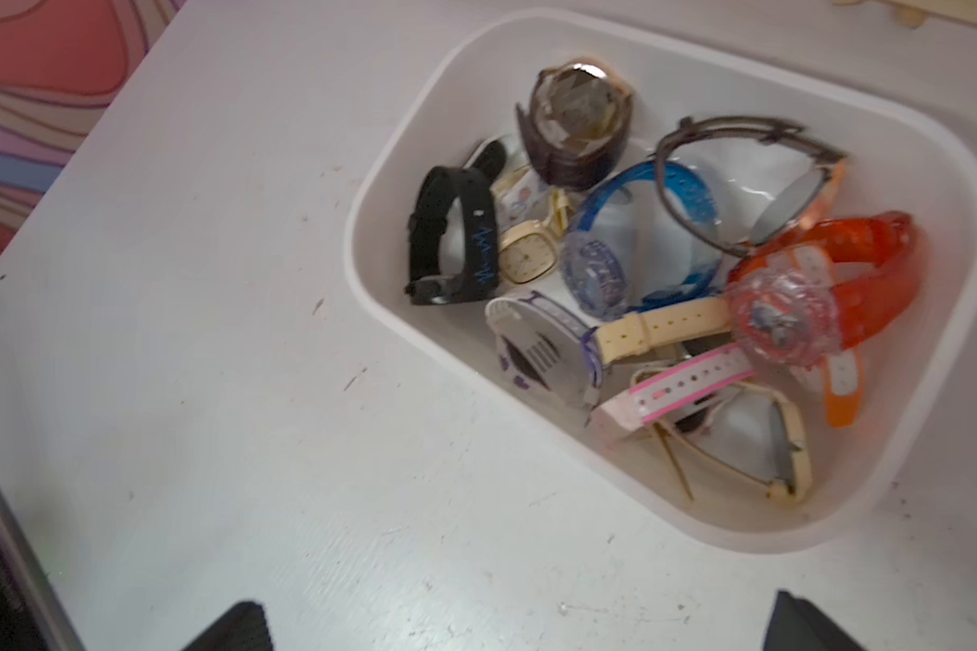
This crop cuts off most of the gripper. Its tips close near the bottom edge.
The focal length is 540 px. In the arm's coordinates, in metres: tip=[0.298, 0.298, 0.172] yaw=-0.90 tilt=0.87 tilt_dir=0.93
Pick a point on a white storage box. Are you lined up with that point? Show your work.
White storage box: pixel (915, 170)
Where the gripper would land, going straight down: (637, 578)
Error right in the picture ≈ 0.119 m
Error up in the picture ≈ 0.138 m
Picture right, in the arm's axes = (cos(yaw), sin(yaw)) = (cos(-0.90), sin(-0.90)) = (0.622, -0.783)
Picture up, in the arm's axes = (-sin(yaw), cos(yaw)) = (0.783, 0.622)
Move = error right × picture right + error up × picture up = 0.119 × (0.622, -0.783) + 0.138 × (0.783, 0.622) = (0.182, -0.007) m
New position = tip + move = (0.298, 0.298) + (0.182, -0.007) = (0.480, 0.291) m
Distance to move = √(0.182² + (-0.007)²) = 0.182 m
Lined up (within 0.02 m)? 0.182 ≥ 0.02, so no
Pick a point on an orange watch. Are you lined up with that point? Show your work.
Orange watch: pixel (799, 319)
Where the gripper would land, going straight down: (637, 578)
Error right in the picture ≈ 0.071 m
Error up in the picture ≈ 0.086 m
Picture right, in the arm's axes = (cos(yaw), sin(yaw)) = (cos(-0.90), sin(-0.90)) = (0.622, -0.783)
Picture up, in the arm's axes = (-sin(yaw), cos(yaw)) = (0.783, 0.622)
Move = error right × picture right + error up × picture up = 0.071 × (0.622, -0.783) + 0.086 × (0.783, 0.622) = (0.111, -0.002) m
New position = tip + move = (0.298, 0.298) + (0.111, -0.002) = (0.409, 0.296) m
Distance to move = √(0.111² + (-0.002)²) = 0.111 m
Lined up (within 0.02 m)? 0.111 ≥ 0.02, so no
